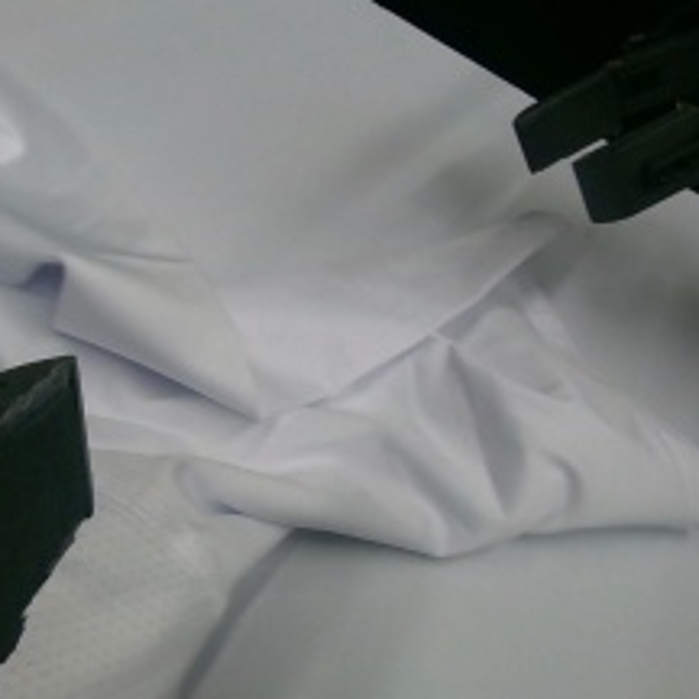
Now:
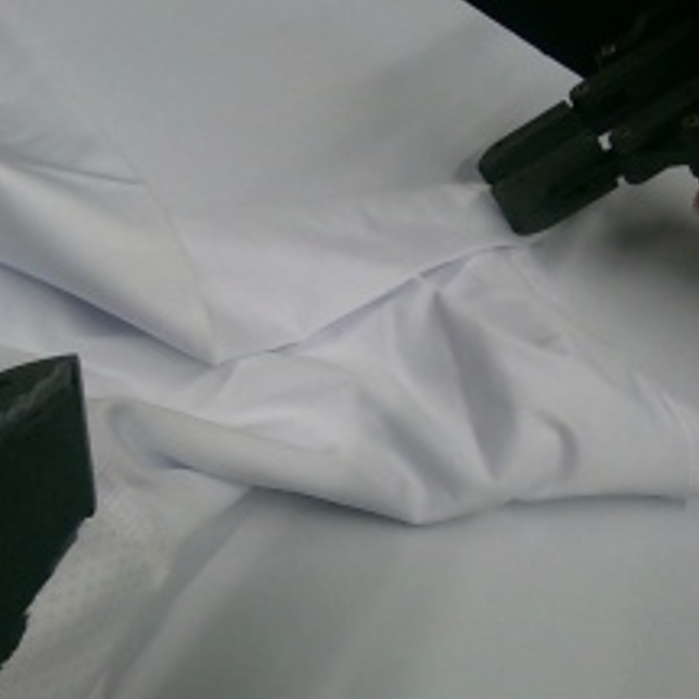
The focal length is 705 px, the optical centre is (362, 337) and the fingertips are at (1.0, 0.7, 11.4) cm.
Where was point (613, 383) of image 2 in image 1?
[614, 425]
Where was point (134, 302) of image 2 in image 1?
[187, 366]
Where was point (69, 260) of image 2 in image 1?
[132, 332]
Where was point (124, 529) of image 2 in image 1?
[190, 567]
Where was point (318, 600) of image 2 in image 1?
[354, 627]
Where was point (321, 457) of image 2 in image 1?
[353, 499]
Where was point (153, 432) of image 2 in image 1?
[210, 483]
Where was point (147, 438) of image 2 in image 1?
[205, 489]
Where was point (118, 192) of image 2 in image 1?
[171, 272]
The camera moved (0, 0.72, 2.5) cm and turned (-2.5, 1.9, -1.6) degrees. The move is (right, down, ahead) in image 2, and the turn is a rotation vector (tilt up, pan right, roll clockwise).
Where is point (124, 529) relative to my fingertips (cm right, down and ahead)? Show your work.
Same point in image 1: (190, 567)
Lens distortion: small
Corrected for the turn = (190, 567) rotated by (2.5, -1.9, 1.6) degrees = (162, 530)
Disparity in x = 162 - 124 = 38 px
Pixels from centre = 162 - 362 = -200 px
Depth = (focal length · move right - pixels from centre · move ahead) / disparity = (705 · 0 - (-200) · 2.5) / 38 = (0 - (-500)) / 38 = 500 / 38 = 13.2 cm
Right of the camera = (x - centre x) · depth / focal length = (124 - 362) · 13.2 / 705 = -4.5 cm
Down from the camera = (y - centre y) · depth / focal length = (529 - 337) · 13.2 / 705 = 3.6 cm
From the fingertips = (right, down, depth) - fingertips = (-4.5, 3.6, 13.2) - (1.0, 0.7, 11.4) = (-5.5, 2.9, 1.8) cm
Between the fingers? no
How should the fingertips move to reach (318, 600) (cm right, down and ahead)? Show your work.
Same point in image 1: (354, 627)
Lens distortion: small, but the parallax is too slight for a reliable depth
Estimated depth ≈ 15.2 cm
Right of the camera = (x - centre x) · depth / focal length = (318 - 362) · 15.2 / 705 = -0.9 cm
Down from the camera = (y - centre y) · depth / focal length = (600 - 337) · 15.2 / 705 = 5.7 cm
From the fingertips = (right, down, depth) - fingertips = (-0.9, 5.7, 15.2) - (1.0, 0.7, 11.4) = (-1.9, 5.0, 3.8) cm
Between the fingers? no
